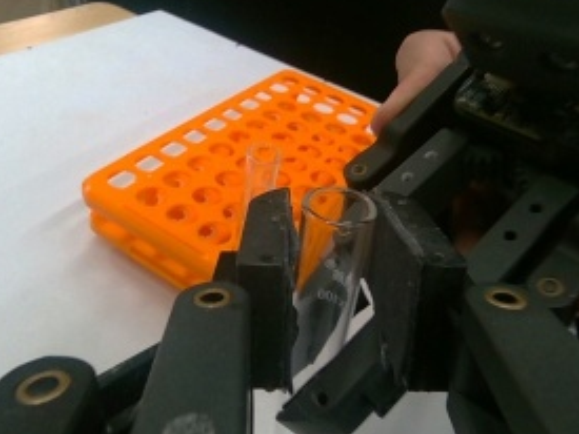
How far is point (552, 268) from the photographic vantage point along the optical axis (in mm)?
105

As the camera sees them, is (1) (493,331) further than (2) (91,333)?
No

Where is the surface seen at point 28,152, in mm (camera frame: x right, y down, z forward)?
(-196, -48, 340)

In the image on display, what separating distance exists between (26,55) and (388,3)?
755 mm

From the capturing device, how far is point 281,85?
0.399m

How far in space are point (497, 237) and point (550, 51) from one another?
0.043 metres

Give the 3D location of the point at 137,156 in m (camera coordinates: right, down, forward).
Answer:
(-0.094, -0.037, 0.283)

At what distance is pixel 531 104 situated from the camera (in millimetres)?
124

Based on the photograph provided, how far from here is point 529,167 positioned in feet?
0.416

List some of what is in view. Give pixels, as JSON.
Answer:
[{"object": "glass test tube", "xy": [329, 274]}]

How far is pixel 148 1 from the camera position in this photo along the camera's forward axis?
51.94 inches

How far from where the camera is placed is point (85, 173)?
33.4cm

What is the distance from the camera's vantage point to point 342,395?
101 mm

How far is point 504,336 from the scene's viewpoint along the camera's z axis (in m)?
0.062

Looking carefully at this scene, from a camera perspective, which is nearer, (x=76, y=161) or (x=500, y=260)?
(x=500, y=260)

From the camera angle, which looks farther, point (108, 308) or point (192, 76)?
point (192, 76)

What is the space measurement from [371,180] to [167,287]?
0.175 metres

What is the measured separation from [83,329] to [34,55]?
33.1cm
